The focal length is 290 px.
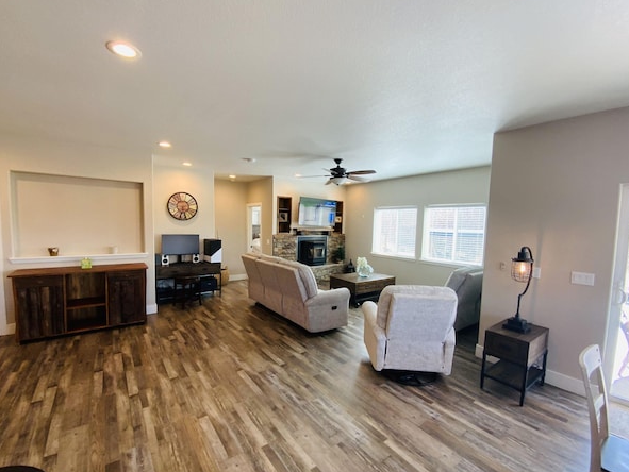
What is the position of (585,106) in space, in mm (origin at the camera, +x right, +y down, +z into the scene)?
(2485, -1183, 2768)

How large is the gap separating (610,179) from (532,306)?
1.44 metres

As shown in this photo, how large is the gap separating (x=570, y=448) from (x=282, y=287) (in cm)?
345

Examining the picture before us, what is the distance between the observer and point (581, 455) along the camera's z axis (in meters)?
2.13

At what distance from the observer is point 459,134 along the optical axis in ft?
12.3

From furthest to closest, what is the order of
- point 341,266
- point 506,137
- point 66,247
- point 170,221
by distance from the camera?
point 341,266
point 170,221
point 66,247
point 506,137

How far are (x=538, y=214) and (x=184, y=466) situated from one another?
4.01 metres

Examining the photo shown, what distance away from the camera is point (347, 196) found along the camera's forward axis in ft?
27.9

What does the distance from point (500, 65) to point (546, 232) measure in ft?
6.51

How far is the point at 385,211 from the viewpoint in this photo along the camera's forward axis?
759 centimetres

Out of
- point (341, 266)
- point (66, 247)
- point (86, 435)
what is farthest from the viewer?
point (341, 266)

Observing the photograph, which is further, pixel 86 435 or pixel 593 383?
pixel 593 383

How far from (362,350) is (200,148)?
377cm

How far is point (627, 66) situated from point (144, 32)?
319 centimetres

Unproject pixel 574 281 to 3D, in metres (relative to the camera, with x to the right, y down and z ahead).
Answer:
(2.64, 0.47, 3.02)

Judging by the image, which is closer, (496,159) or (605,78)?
(605,78)

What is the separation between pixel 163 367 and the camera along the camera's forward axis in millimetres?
3129

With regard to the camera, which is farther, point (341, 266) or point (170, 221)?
point (341, 266)

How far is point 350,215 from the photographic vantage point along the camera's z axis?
8.42m

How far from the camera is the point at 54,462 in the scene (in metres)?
1.84

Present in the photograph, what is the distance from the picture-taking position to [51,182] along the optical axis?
418 cm

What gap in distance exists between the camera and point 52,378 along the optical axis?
280 centimetres

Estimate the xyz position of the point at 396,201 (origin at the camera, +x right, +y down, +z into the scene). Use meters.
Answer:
(2.01, -0.85, 7.23)
